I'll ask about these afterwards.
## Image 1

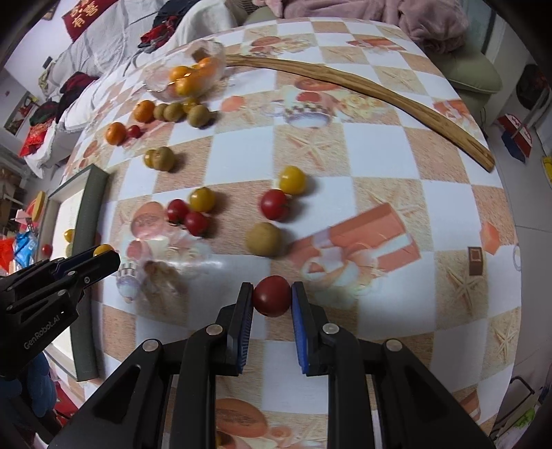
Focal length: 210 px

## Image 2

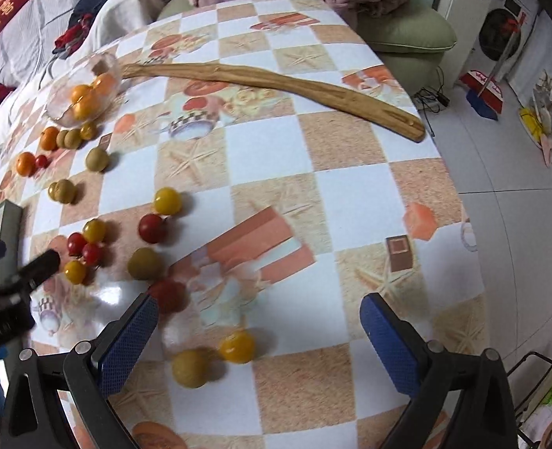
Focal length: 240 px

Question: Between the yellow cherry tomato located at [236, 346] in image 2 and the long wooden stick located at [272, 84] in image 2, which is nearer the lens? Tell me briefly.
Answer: The yellow cherry tomato, I think.

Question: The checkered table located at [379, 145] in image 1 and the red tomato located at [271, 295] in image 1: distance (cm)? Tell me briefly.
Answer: Roughly 16.1 centimetres in a straight line.

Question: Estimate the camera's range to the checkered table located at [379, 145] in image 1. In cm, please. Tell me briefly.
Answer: Roughly 16.4 centimetres from the viewpoint.

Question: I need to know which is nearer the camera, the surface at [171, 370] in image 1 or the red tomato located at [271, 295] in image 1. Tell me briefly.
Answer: The surface at [171, 370] in image 1, it seems.

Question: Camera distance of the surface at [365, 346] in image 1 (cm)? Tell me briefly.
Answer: Its depth is about 7.1 centimetres.

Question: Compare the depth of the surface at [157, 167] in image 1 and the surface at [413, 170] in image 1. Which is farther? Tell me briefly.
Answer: The surface at [157, 167] in image 1 is the farther one.

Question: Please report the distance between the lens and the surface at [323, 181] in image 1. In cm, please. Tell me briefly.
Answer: Estimated at 16.6 centimetres.

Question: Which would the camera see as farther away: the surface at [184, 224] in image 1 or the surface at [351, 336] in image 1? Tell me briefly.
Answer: The farther one is the surface at [184, 224] in image 1.

